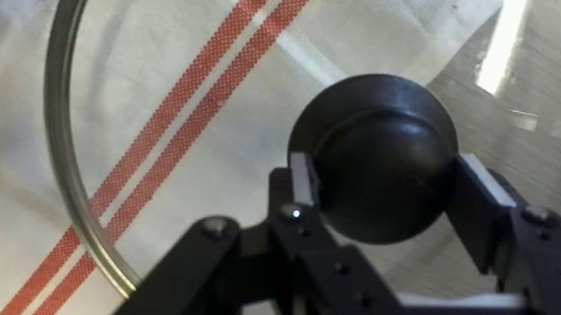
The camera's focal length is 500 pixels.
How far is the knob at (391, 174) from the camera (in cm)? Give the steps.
True size ≈ 5.8 cm
Endpoints: (340, 82), (423, 230)
Apparent size = √((423 − 340)² + (230 − 82)²) = 170 px
Distance from the camera = focal length × true size ÷ apparent size = 500 × 5.8 ÷ 170 = 17.1 cm
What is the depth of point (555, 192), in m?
0.27
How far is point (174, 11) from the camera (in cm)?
23.3
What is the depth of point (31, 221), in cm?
26.8
